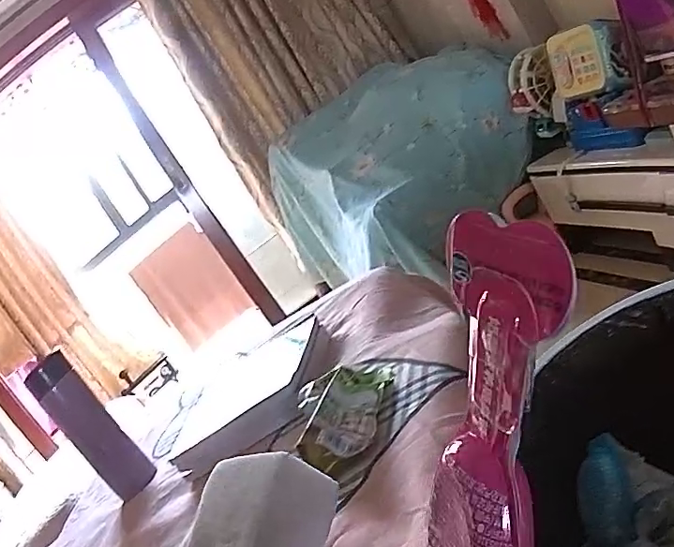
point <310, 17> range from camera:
254 centimeters
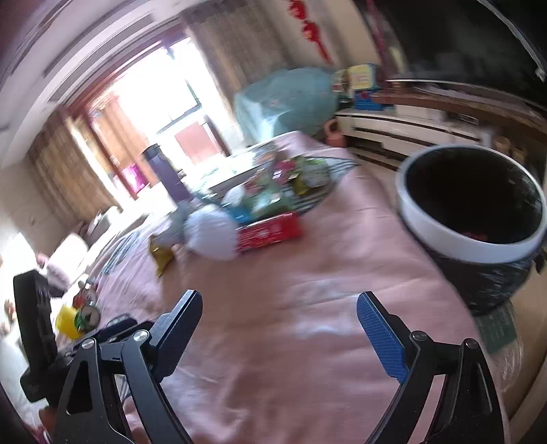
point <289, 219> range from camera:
24 centimeters
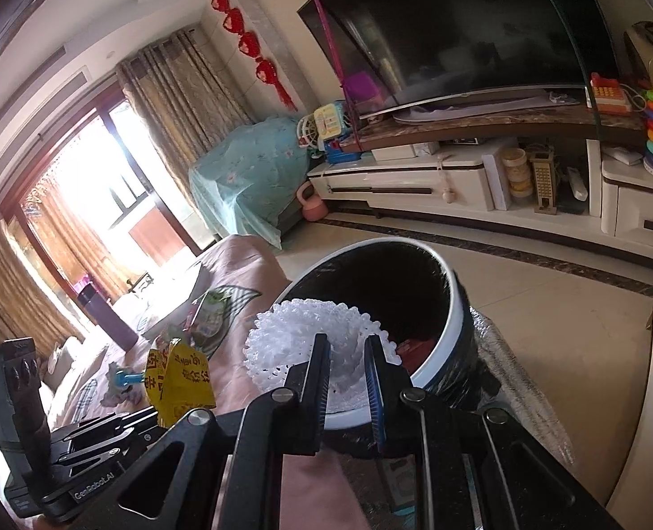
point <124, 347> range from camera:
53 centimeters
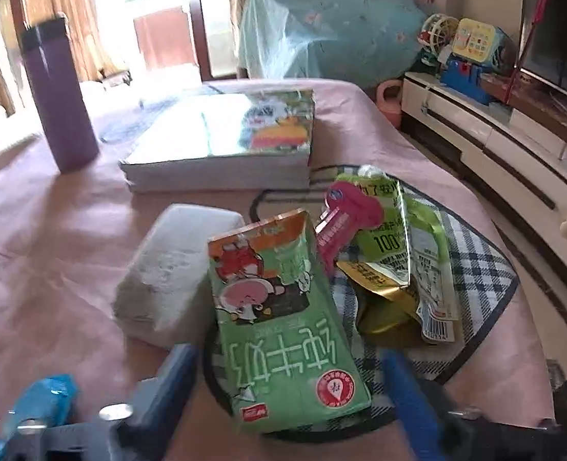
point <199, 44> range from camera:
199 centimeters
